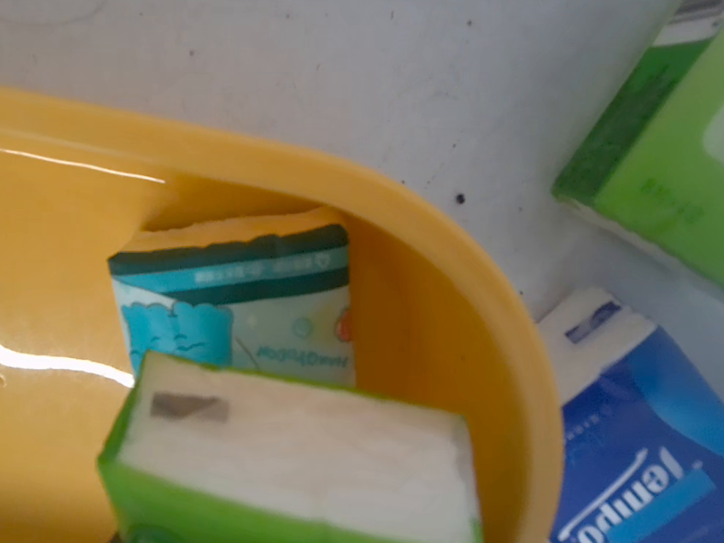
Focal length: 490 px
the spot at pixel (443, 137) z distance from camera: 12.7 centimetres
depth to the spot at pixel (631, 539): 13.7 centimetres
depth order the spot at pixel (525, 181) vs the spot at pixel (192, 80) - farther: The spot at pixel (525, 181)
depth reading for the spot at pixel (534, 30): 12.2 centimetres
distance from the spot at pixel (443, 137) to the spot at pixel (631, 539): 10.5 centimetres
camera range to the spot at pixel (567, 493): 13.1 centimetres
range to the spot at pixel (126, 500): 5.5 centimetres
